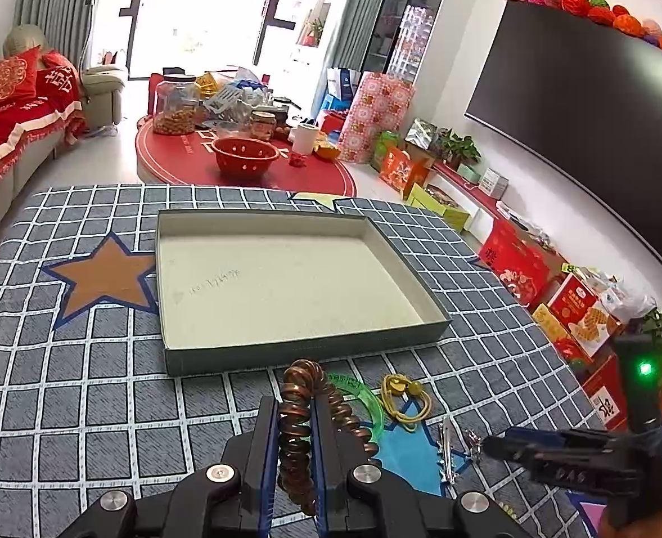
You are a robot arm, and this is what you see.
Along the camera's viewing axis, the spot at pixel <265, 170> is 34.3 in out.
Comparing the spot at pixel <13, 455> and the spot at pixel <130, 90>, the smaller distance from the camera belongs to the spot at pixel <13, 455>.
The spot at pixel <348, 234> lies at a distance from the spot at pixel <265, 170> of about 18.4 in.
By my estimate, the spot at pixel <348, 234> is 19.6 in from the camera.
In this image, the depth of the spot at pixel <244, 295> is roughly 13.3 in.
The distance between the lens and the spot at pixel <287, 301> is 13.8 in.
Seen from the camera, the spot at pixel <215, 272> lies at a depth of 13.9 in.
